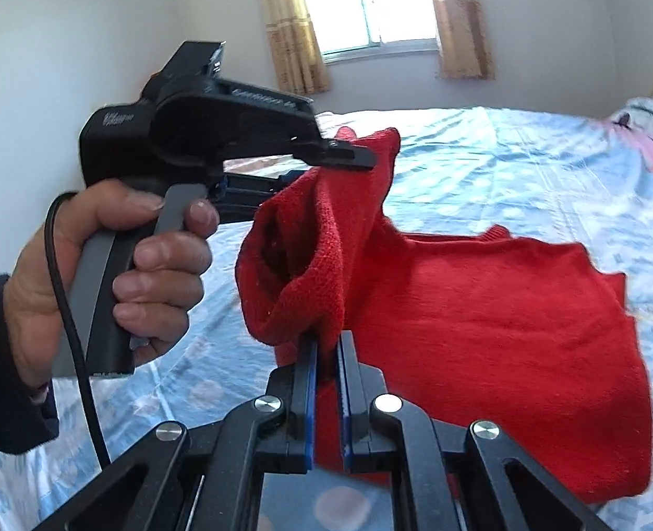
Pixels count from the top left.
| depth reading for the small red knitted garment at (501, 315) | 185 mm |
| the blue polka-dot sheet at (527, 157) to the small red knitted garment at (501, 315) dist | 477 mm |
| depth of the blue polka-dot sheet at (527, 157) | 500 mm |
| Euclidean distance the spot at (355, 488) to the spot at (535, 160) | 605 mm |
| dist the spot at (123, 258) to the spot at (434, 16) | 2128 mm |
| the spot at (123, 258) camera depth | 120 mm |
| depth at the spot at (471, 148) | 593 mm |
